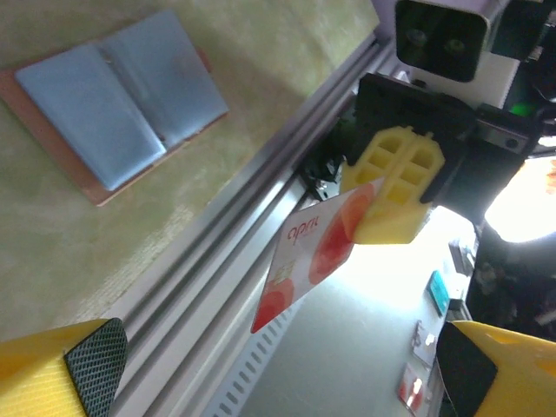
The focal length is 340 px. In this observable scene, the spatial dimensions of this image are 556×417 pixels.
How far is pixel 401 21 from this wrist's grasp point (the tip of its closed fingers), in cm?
14.8

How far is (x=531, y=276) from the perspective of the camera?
9.918 feet

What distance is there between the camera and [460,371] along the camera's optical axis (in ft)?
0.269

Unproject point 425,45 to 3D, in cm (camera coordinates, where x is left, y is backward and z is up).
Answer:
(-7.1, -16.4, 7.9)

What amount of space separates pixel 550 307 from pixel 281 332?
3.550 meters

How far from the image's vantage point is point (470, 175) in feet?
0.663

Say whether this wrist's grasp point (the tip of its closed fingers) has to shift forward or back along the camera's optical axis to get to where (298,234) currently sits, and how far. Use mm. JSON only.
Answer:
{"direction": "forward", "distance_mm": 25}

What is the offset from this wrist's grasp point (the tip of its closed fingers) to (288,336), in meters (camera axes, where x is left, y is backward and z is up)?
(-0.011, -0.297, -0.118)

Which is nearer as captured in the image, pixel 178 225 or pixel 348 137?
pixel 178 225

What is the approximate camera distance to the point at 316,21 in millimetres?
475

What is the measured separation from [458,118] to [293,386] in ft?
1.113

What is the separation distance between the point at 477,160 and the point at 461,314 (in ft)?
2.115

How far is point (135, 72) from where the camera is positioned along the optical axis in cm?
27.6

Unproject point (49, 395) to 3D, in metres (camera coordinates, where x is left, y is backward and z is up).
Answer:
(0.044, -0.065, -0.036)

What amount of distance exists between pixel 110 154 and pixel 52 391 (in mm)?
224

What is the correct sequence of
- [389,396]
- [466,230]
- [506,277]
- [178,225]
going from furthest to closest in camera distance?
1. [506,277]
2. [466,230]
3. [389,396]
4. [178,225]

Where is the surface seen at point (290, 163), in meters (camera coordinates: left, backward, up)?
(-0.015, -0.417, 0.054)

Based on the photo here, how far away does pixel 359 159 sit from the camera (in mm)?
185

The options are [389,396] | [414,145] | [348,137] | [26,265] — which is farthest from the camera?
[389,396]

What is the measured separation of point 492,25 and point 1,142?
281 millimetres

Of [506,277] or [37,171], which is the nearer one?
[37,171]

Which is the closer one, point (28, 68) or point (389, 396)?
point (28, 68)

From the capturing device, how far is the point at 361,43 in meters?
0.587

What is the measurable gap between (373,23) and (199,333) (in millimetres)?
572

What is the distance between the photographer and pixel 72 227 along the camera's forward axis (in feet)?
0.805

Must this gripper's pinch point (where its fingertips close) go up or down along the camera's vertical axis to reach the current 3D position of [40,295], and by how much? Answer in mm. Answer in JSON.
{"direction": "down", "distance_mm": 30}

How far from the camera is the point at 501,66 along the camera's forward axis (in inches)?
6.53
